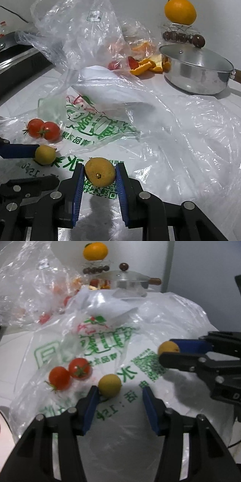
extra depth of the point at (101,2) over the small yellow-orange fruit located at (100,171): 14.6 cm.
which farther the printed plastic bag located at (101,124) or the point at (170,112): The printed plastic bag located at (101,124).
depth reading for the point at (42,175): 14.6 cm.
camera-to-point at (64,144) distance: 18.3 cm.
less depth (the point at (73,109) vs the point at (49,28)): The point at (73,109).
the point at (175,148) depth from viewpoint: 13.6 cm.
range the printed plastic bag located at (101,124) to the small yellow-orange fruit located at (100,171): 10.4 cm.
